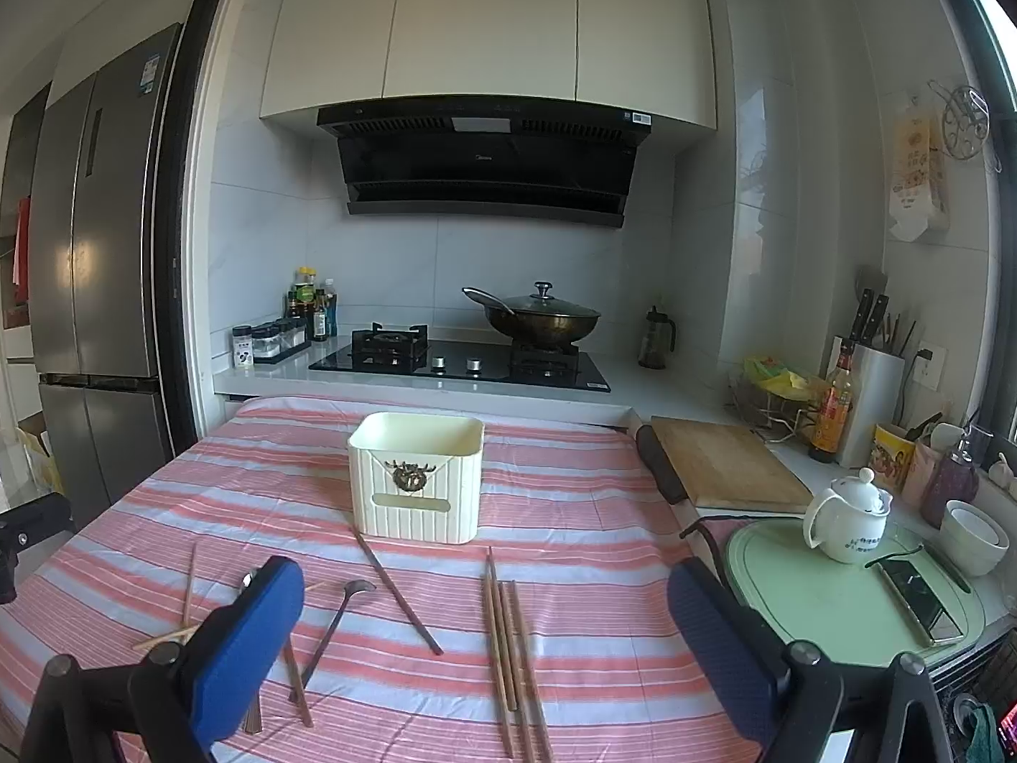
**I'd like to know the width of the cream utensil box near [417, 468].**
158 mm

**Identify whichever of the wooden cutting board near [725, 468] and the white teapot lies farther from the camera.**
The wooden cutting board

